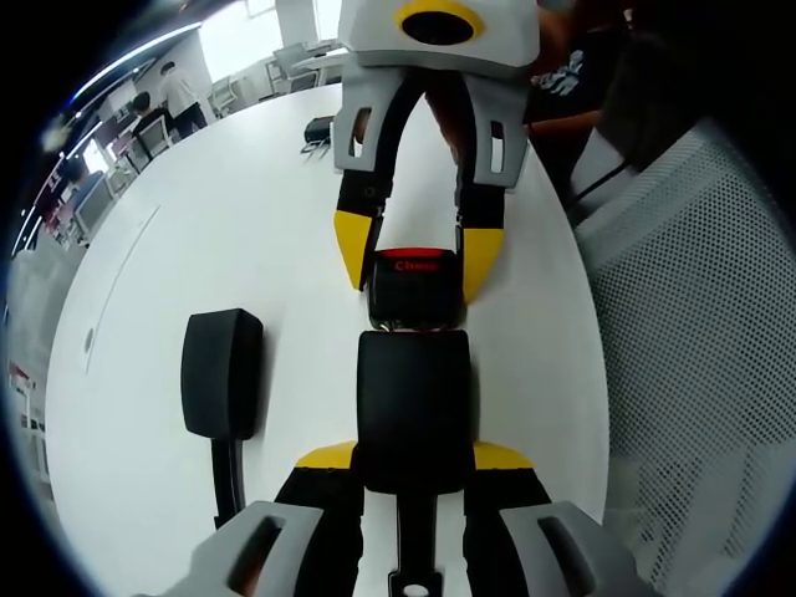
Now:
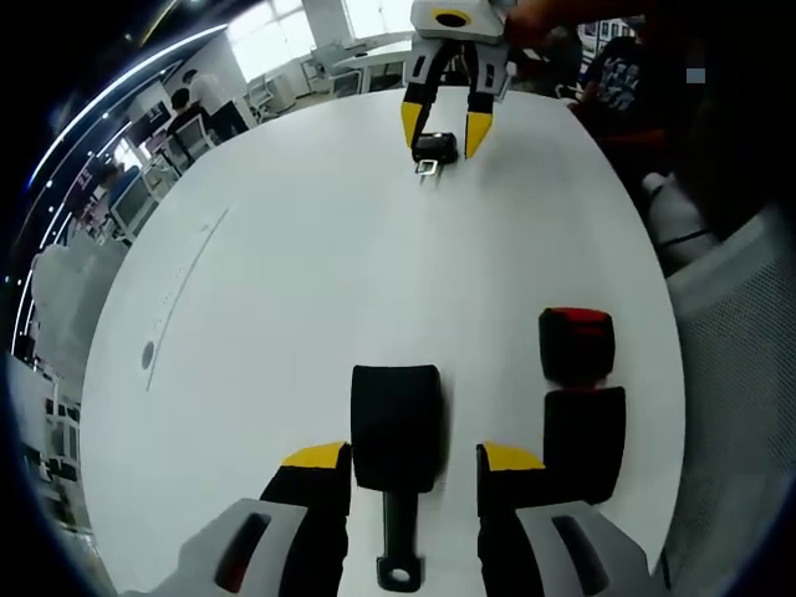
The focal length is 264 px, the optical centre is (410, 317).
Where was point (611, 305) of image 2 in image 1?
hidden
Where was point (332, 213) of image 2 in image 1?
[231, 197]
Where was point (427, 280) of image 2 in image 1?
[283, 242]
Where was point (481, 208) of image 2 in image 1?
hidden
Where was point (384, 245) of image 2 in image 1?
[259, 218]
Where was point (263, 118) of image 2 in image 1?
[223, 118]
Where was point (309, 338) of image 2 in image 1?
[188, 304]
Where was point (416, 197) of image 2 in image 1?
[299, 174]
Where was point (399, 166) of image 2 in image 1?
[297, 150]
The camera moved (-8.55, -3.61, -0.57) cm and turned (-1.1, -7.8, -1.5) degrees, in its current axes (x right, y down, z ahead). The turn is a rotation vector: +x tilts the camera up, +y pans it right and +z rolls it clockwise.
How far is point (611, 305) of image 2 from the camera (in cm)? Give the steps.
Match in image 1: hidden, so can't triangulate
Estimated depth ≈ 16.8 cm
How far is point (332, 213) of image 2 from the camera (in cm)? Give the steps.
Match in image 1: (231, 197)
Lens distortion: too large to triangulate
Estimated depth ≈ 25.2 cm
